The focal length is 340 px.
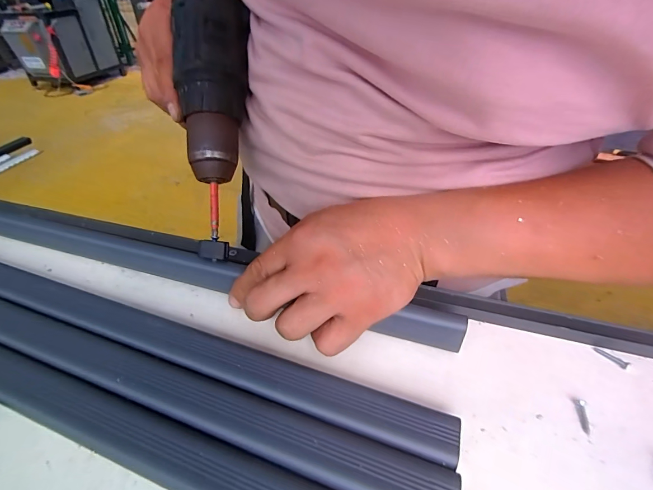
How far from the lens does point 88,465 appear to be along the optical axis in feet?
0.58

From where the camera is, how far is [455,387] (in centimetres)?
22.1

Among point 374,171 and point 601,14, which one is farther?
point 374,171

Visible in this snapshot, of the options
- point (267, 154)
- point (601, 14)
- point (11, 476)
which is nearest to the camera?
point (601, 14)

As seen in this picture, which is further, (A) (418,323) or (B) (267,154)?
(B) (267,154)

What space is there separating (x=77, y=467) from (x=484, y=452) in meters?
0.23

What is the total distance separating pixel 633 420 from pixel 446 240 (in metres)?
0.15

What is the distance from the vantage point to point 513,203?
0.23 m

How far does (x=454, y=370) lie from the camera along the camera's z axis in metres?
0.23

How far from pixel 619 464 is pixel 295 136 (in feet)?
0.91

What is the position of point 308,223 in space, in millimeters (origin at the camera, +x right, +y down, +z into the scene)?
(-12, -14, 219)

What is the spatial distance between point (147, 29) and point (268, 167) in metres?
0.15

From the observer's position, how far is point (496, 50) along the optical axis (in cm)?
16.1

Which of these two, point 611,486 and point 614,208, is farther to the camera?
point 614,208

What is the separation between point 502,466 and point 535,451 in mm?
22

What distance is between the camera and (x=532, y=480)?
0.18 m

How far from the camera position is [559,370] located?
0.23m

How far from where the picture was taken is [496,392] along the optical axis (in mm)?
221

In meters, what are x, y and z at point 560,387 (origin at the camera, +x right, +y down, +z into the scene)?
(0.148, 0.091, 0.224)

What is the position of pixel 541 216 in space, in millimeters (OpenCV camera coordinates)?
(131, -17, 219)

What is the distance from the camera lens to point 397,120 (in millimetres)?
221

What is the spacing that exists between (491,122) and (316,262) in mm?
121

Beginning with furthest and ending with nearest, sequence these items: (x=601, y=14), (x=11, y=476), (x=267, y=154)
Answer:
1. (x=267, y=154)
2. (x=11, y=476)
3. (x=601, y=14)
